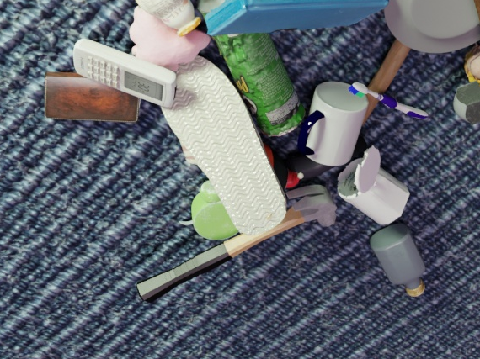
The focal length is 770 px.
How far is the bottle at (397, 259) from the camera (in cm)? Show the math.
Edge pixels: (384, 227), (418, 294)
True size across the view ≈ 13.3 cm
Apparent size = √((418 - 384)² + (294 - 227)²) = 75 px
Depth = focal length · true size / apparent size = 770 · 13.3 / 75 = 136.5 cm
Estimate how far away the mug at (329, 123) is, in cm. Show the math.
Edge pixels: (346, 83), (319, 163)
True size across the view ≈ 12.3 cm
Apparent size = √((346 - 319)² + (163 - 83)²) = 84 px
Depth = focal length · true size / apparent size = 770 · 12.3 / 84 = 112.8 cm
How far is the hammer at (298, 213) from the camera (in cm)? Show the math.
Edge pixels: (136, 286), (335, 204)
True size across the view ≈ 33.2 cm
Apparent size = √((335 - 136)² + (286 - 204)²) = 215 px
Depth = focal length · true size / apparent size = 770 · 33.2 / 215 = 118.9 cm
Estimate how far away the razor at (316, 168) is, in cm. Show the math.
Edge pixels: (287, 168), (367, 146)
True size across the view ≈ 12.8 cm
Apparent size = √((367 - 287)² + (168 - 146)²) = 83 px
Depth = focal length · true size / apparent size = 770 · 12.8 / 83 = 118.7 cm
